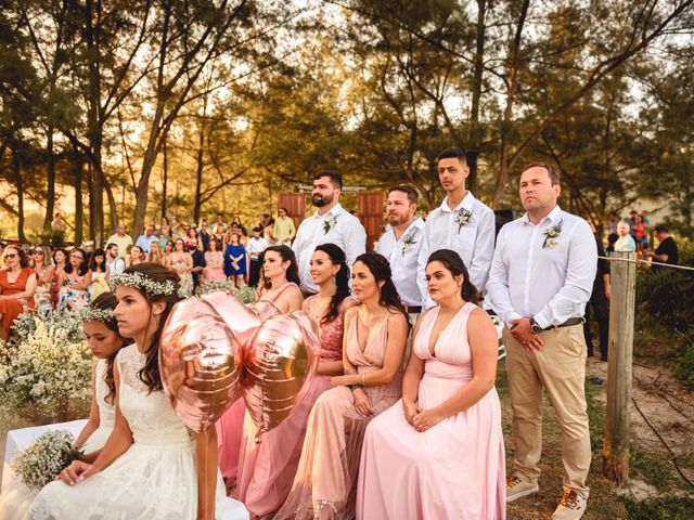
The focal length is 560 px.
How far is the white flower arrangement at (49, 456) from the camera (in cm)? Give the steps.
Endpoints: (16, 478), (73, 438)
True size ~ 29.0 cm
Size in pixels = sqrt((73 - 16)**2 + (478 - 438)**2) = 70 px
Distance = focal length * true size / size in pixels = 560 * 29.0 / 70 = 232.0 cm
